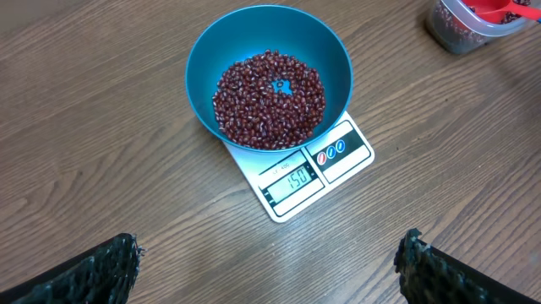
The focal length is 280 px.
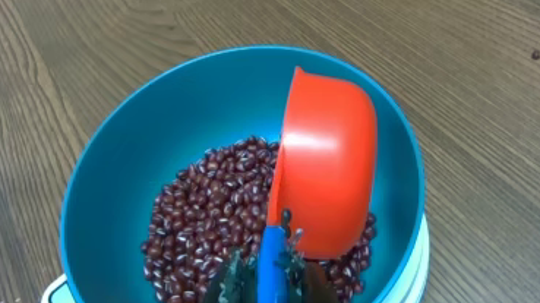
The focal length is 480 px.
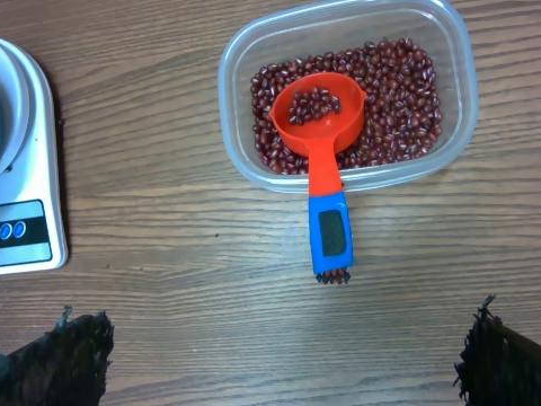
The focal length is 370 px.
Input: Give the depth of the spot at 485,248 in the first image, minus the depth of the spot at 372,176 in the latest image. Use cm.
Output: 11.0 cm
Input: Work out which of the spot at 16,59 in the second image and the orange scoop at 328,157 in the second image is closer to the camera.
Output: The orange scoop at 328,157 in the second image
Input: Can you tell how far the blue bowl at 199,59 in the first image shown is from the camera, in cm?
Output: 29.1 cm
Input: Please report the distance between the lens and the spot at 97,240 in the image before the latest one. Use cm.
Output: 24.1 cm
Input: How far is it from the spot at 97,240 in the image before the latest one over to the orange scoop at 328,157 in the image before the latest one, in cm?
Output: 15.1 cm
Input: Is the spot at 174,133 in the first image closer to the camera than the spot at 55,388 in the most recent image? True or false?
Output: False
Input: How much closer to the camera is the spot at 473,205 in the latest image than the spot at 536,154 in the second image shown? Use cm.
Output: 4.5 cm
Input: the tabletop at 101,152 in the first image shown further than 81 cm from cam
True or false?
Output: False
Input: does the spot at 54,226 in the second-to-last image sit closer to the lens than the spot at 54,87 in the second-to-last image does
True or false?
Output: True
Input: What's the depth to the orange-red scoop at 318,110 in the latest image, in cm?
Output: 27.4 cm
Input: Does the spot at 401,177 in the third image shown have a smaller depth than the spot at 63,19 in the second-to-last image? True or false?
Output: True
